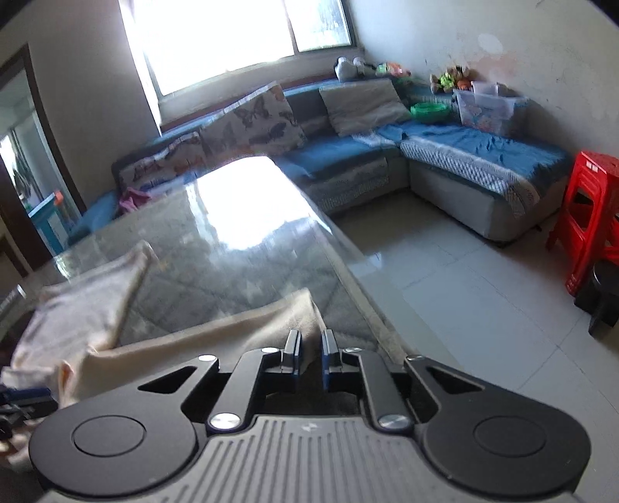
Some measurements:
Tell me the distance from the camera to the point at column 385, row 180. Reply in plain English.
Roughly 1.57 meters from the viewpoint.
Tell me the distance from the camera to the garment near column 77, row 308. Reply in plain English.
Roughly 0.30 meters from the viewpoint.
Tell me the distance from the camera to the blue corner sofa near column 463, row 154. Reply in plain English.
Roughly 1.15 meters from the viewpoint.
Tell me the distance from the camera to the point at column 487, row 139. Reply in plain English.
Roughly 1.25 meters from the viewpoint.
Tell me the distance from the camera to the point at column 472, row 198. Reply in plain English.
Roughly 1.15 meters from the viewpoint.
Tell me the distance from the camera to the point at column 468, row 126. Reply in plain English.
Roughly 1.45 meters from the viewpoint.
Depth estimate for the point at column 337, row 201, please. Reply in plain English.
Looks like 1.54 meters.
